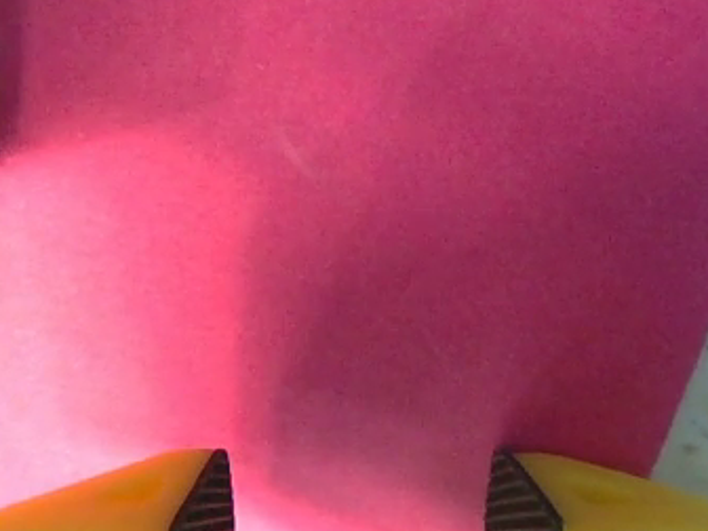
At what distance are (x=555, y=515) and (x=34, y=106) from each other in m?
0.067

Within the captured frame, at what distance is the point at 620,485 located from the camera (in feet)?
0.262

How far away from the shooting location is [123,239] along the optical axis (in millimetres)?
94

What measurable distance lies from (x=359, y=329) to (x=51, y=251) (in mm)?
37

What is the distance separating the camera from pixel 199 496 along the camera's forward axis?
3.13 inches

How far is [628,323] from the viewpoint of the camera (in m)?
0.084

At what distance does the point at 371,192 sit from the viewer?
0.086 m

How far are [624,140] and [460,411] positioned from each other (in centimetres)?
3.5

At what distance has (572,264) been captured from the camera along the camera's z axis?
0.272 ft

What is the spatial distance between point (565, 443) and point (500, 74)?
0.132ft

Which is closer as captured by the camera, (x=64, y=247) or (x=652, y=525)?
(x=652, y=525)

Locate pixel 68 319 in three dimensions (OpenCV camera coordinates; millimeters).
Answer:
(-34, 6, 100)

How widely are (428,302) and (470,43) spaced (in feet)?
0.090

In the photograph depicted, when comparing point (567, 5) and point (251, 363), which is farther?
point (251, 363)

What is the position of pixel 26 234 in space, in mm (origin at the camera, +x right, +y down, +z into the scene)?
(-38, -4, 96)

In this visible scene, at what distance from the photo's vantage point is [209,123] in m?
0.086

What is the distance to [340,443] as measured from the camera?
0.098 meters

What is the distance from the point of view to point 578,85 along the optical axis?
77 millimetres

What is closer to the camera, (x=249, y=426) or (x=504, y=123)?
(x=504, y=123)

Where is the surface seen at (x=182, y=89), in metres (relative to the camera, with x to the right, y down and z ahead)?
(-0.018, -0.019, 0.086)
